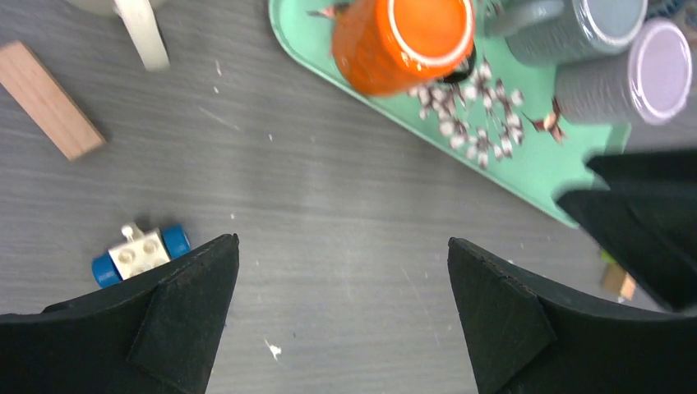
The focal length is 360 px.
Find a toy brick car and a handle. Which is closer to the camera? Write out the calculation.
Toy brick car: pixel (151, 249), depth ≈ 24.7 cm
Handle: pixel (153, 44), depth ≈ 19.4 cm
Depths: 19.4 < 24.7
Closer to the camera: handle
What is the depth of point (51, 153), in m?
0.244
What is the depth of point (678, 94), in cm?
36.3
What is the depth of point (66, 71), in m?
0.243
